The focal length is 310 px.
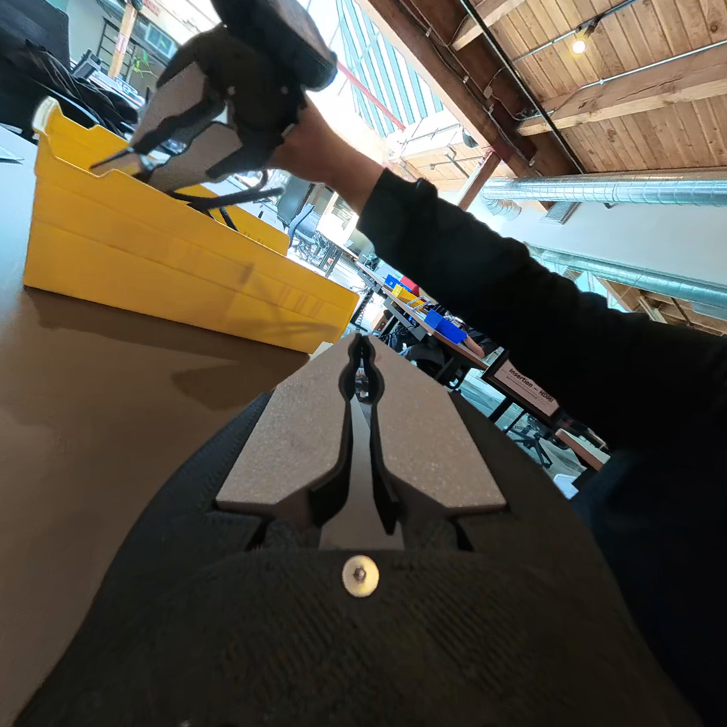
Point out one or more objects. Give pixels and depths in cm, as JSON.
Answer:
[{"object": "brown table", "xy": [98, 432], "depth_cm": 15.7}, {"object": "bin", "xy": [157, 255], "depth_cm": 23.9}]

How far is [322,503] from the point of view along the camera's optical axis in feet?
0.233

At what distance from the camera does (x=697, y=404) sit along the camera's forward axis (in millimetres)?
299

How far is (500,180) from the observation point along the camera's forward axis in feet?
14.109

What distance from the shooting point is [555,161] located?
13.433ft

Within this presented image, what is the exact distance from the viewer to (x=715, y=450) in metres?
0.262

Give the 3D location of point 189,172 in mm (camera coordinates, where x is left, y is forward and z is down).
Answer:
(148, 260, -163)

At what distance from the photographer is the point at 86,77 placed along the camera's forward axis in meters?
3.200

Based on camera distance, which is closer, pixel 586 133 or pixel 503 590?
pixel 503 590

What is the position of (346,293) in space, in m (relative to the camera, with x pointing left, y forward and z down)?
(0.020, 0.363, -0.084)

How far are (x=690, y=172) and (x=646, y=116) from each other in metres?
0.658

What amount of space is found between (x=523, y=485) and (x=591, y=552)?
0.61 inches

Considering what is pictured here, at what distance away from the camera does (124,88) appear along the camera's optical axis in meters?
4.295

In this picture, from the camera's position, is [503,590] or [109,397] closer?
[503,590]

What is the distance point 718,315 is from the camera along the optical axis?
121.00 inches

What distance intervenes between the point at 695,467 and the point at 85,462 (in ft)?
1.448

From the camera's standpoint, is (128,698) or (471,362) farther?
(471,362)
